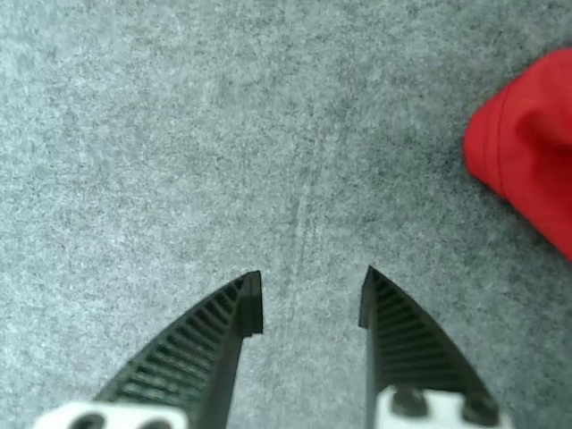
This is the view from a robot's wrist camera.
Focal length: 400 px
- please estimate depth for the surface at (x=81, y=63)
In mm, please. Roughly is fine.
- ~247 mm
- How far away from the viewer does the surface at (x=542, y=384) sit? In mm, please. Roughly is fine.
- ~222 mm
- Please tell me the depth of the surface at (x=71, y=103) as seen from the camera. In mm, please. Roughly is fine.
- ~250 mm
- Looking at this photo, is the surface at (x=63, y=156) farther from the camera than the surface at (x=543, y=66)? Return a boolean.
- true
